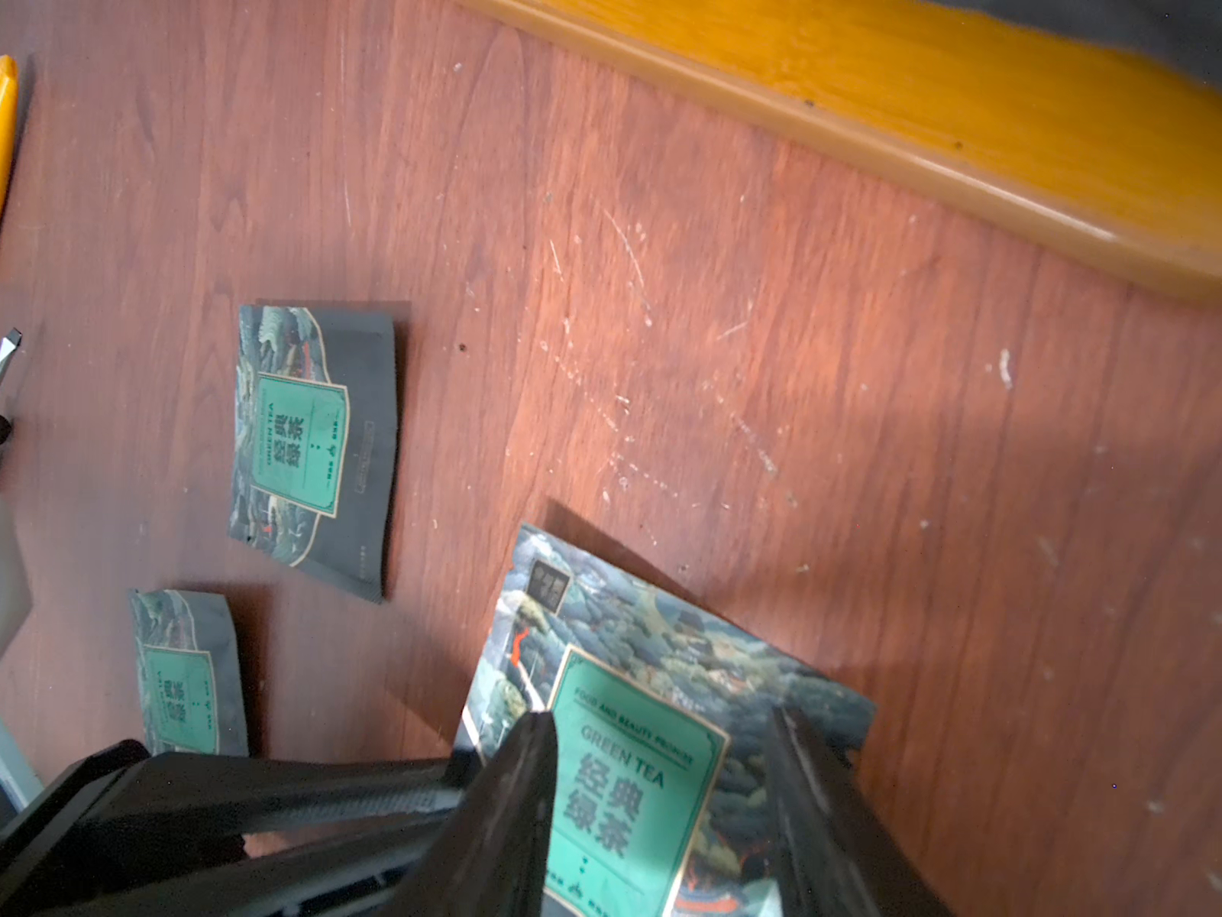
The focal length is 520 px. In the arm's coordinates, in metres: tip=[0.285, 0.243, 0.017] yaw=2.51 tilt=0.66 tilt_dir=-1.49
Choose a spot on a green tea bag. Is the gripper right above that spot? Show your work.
Green tea bag: pixel (315, 361)
Spot straight below the gripper: (687, 720)
Error right in the picture ≈ -0.128 m
Error up in the picture ≈ 0.076 m
Picture right, in the arm's axes = (cos(yaw), sin(yaw)) = (cos(2.51), sin(2.51)) = (-0.807, 0.590)
Picture up, in the arm's axes = (-sin(yaw), cos(yaw)) = (-0.590, -0.807)
Move = error right · picture right + error up · picture up = -0.128 · (-0.807, 0.590) + 0.076 · (-0.590, -0.807) = (0.058, -0.137) m
Goal = tip + move = (0.285, 0.243) + (0.058, -0.137) = (0.343, 0.106) m
Length of the move = √(0.058² + (-0.137)²) = 0.149 m
Lined up (within 0.02 m)? 0.149 ≥ 0.02, so no
